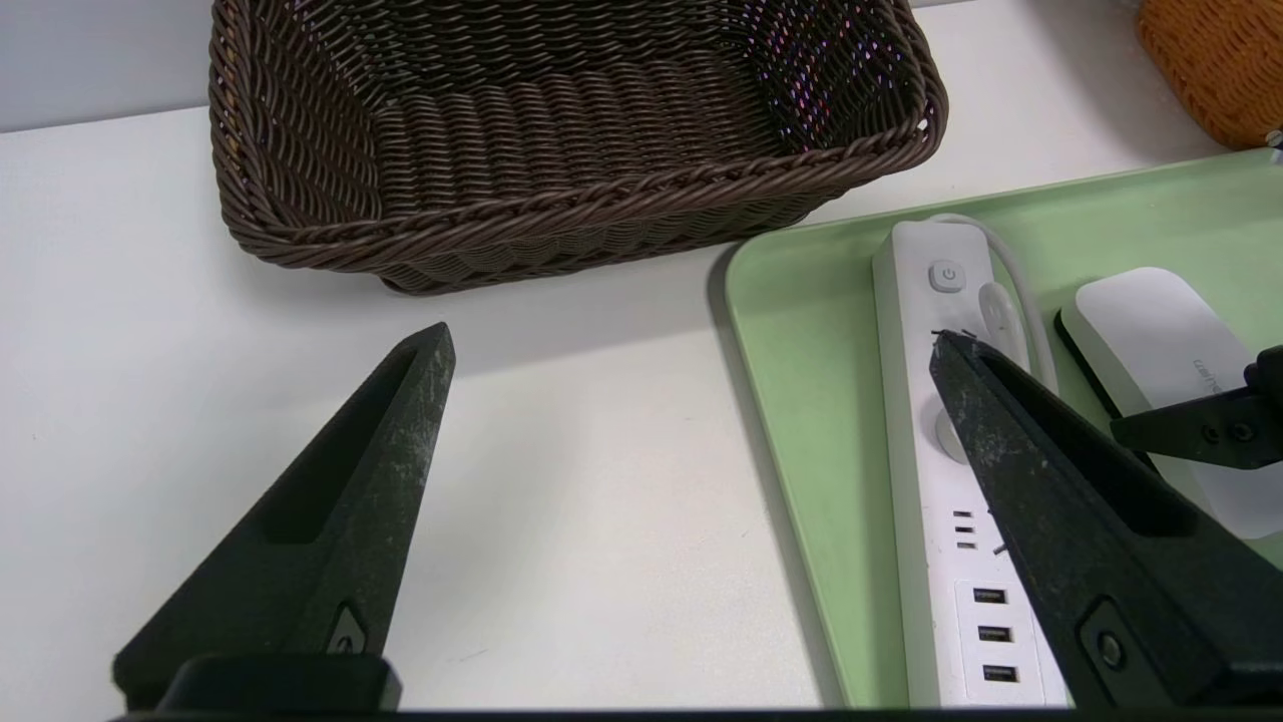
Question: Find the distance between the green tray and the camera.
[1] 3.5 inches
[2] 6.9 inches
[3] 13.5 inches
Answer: 3

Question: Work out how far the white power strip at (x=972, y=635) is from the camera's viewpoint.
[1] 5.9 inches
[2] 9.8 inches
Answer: 2

